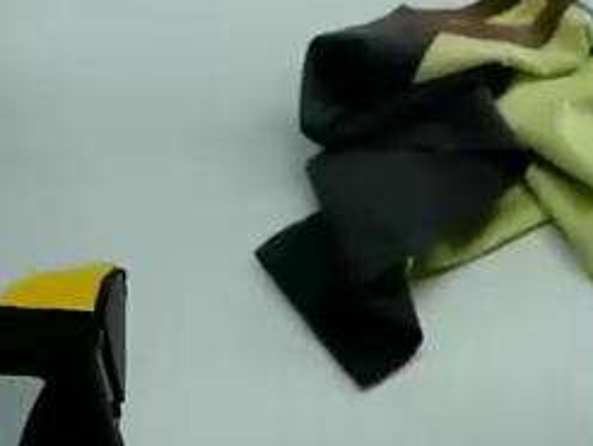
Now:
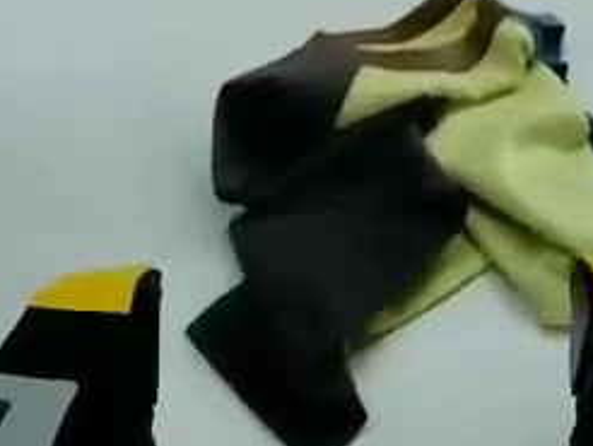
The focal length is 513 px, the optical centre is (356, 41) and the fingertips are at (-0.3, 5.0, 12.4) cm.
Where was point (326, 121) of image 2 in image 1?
[405, 78]
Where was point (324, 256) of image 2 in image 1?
[395, 191]
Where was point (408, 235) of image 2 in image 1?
[473, 180]
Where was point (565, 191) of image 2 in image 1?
out of view
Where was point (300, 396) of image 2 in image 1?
[362, 316]
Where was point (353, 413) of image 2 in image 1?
[410, 335]
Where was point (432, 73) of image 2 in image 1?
[504, 43]
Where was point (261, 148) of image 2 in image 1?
[346, 94]
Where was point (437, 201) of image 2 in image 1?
[502, 153]
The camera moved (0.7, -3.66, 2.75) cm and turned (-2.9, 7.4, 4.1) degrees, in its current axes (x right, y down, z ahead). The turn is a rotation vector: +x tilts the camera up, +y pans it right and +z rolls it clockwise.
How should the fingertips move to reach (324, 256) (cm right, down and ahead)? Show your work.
In image 1: (395, 191)
Lens distortion: too large to triangulate
Estimated depth ≈ 21.1 cm
Right of the camera ≈ -1.4 cm
Down from the camera ≈ 9.4 cm
Offset = (right, down, depth) − fingertips = (-1.4, 9.4, 21.1) − (-0.3, 5.0, 12.4) = (-1.1, 4.4, 8.7) cm
Would closing now pinch that exact spot? no
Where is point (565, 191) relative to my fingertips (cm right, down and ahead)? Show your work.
In image 1: out of view, so can't triangulate
Estimated depth ≈ 23.5 cm
Right of the camera ≈ 10.5 cm
Down from the camera ≈ 7.5 cm
Offset = (right, down, depth) − fingertips = (10.5, 7.5, 23.5) − (-0.3, 5.0, 12.4) = (10.8, 2.5, 11.1) cm
Would closing now pinch that exact spot? no
